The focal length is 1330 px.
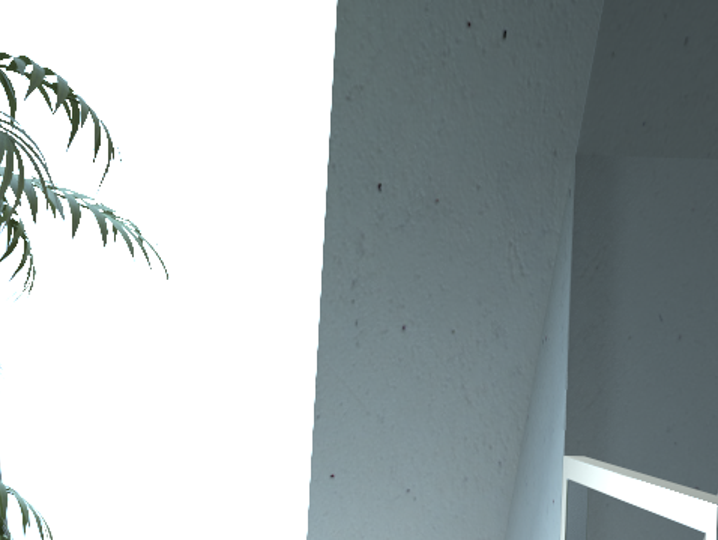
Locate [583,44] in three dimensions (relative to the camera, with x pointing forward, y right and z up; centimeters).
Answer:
(232, 38, 38)

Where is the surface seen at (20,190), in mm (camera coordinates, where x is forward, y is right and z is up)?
(1334, -341, 80)

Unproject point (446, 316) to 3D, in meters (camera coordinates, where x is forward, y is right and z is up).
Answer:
(2.61, 0.17, -0.09)

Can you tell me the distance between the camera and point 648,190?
1934 millimetres

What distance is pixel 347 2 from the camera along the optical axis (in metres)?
2.26

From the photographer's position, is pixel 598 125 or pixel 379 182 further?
pixel 379 182

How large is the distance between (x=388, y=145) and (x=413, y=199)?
12 cm

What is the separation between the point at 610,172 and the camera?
216 centimetres

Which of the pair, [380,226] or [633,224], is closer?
[633,224]

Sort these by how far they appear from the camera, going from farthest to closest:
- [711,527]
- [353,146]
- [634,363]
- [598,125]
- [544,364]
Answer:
[544,364] > [353,146] > [598,125] > [634,363] > [711,527]

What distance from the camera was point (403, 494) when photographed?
2.86 meters

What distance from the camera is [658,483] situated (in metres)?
1.38

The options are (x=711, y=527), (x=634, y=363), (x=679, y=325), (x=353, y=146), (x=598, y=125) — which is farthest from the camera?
(x=353, y=146)

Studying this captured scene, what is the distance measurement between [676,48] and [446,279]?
2.73 feet

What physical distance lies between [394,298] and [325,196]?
0.25 meters

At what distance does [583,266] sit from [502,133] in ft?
0.94

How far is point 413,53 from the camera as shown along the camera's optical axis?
2317mm

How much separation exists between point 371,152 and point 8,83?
1046 mm

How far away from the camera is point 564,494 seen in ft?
5.85

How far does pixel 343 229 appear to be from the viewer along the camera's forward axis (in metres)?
2.50

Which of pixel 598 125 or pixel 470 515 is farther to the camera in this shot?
pixel 470 515

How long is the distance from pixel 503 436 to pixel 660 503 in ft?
4.72

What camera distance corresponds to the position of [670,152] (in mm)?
1835
